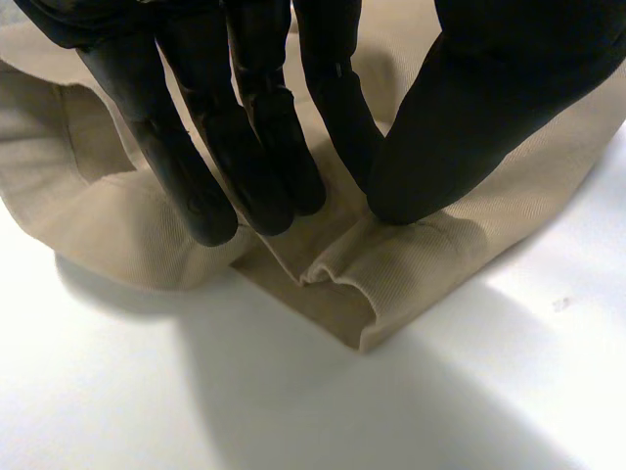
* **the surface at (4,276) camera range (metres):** 0.353
